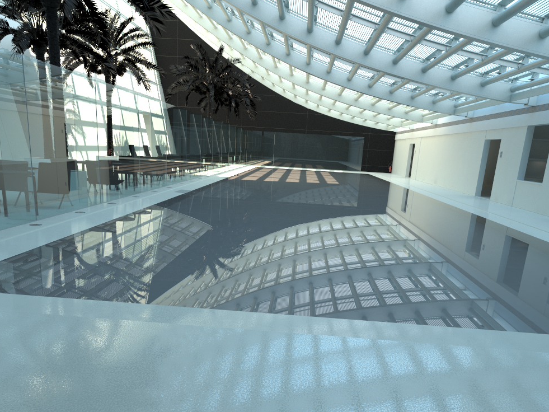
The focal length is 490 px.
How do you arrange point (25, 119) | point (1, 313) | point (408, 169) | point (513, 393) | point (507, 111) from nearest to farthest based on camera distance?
point (513, 393)
point (1, 313)
point (25, 119)
point (507, 111)
point (408, 169)

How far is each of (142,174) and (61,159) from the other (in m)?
4.87

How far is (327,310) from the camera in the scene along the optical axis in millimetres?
4714

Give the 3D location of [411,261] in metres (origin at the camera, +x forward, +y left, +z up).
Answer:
(7.28, -2.04, -0.82)

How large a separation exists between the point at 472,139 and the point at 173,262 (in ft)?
62.7

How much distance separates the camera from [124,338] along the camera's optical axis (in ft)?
11.8

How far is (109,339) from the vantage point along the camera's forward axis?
358 cm

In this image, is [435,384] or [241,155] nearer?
[435,384]

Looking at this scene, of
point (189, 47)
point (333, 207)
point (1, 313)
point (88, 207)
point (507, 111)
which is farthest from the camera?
point (189, 47)

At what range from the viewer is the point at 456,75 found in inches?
630

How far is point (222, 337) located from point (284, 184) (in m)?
18.3

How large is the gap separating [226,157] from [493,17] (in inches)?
830

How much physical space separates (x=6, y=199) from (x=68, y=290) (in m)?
3.71

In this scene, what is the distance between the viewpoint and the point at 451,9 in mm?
10398

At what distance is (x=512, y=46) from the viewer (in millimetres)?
10600

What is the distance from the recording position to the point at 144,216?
10.2 meters

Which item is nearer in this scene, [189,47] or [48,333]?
[48,333]

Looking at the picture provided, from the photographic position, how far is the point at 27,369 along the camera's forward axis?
3005 millimetres

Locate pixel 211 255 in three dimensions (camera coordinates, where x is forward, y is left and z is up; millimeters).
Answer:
(6901, 888, -695)

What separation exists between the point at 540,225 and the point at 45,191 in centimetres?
1118

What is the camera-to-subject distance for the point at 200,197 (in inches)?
574

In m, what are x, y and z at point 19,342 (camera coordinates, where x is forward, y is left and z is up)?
(3.43, 1.86, -0.98)
